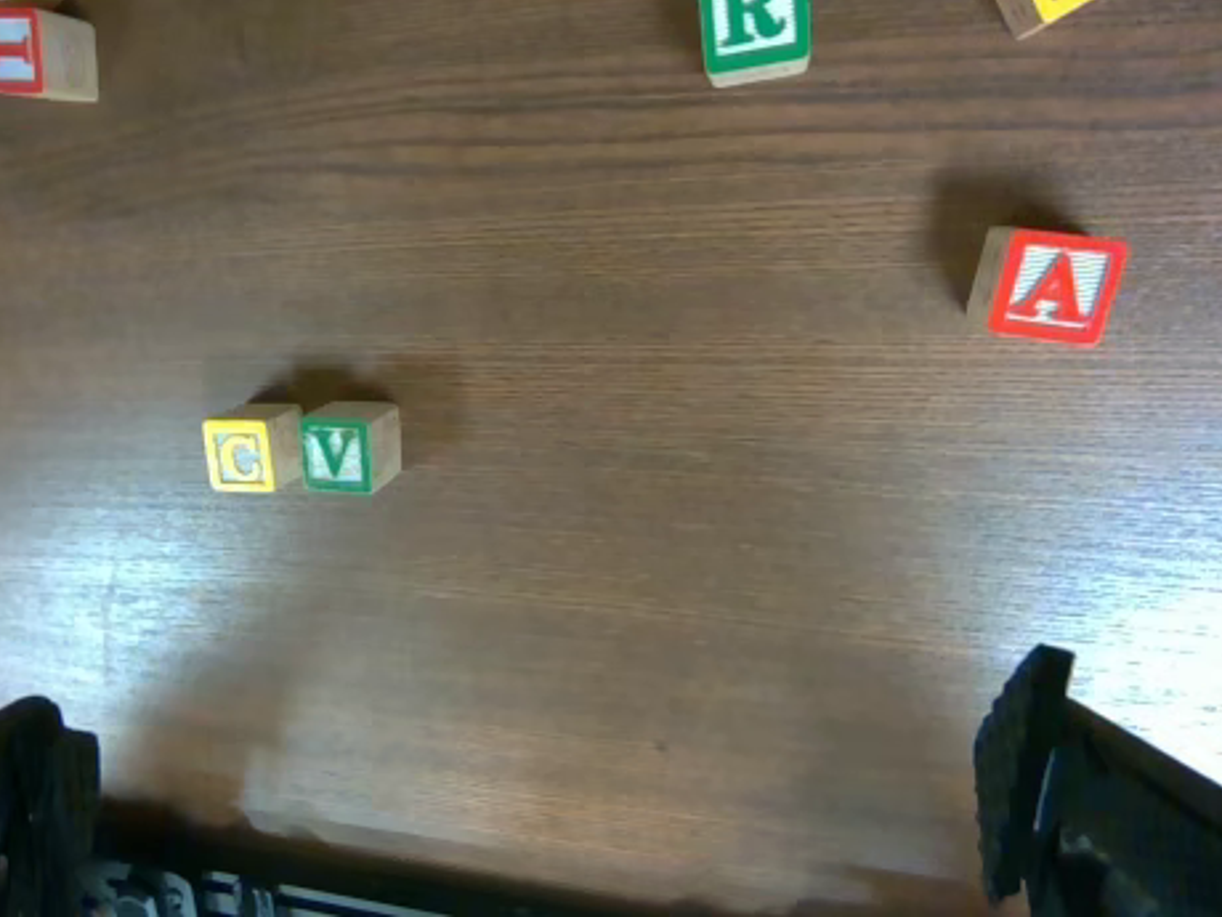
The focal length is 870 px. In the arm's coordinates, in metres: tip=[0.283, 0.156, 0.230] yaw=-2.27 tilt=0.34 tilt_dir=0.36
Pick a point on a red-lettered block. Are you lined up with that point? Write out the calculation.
Red-lettered block: pixel (35, 43)
Where the gripper would land: (686, 368)
Error right in the picture ≈ -0.248 m
Error up in the picture ≈ 0.117 m
Picture right, in the arm's axes = (cos(yaw), sin(yaw)) = (cos(-2.27), sin(-2.27)) = (-0.644, -0.765)
Picture up, in the arm's axes = (-sin(yaw), cos(yaw)) = (0.765, -0.644)
Move = error right × picture right + error up × picture up = -0.248 × (-0.644, -0.765) + 0.117 × (0.765, -0.644) = (0.249, 0.114) m
New position = tip + move = (0.283, 0.156) + (0.249, 0.114) = (0.532, 0.270) m
Length of the move = √(0.249² + 0.114²) = 0.274 m
Lined up (within 0.02 m)? 0.274 ≥ 0.02, so no
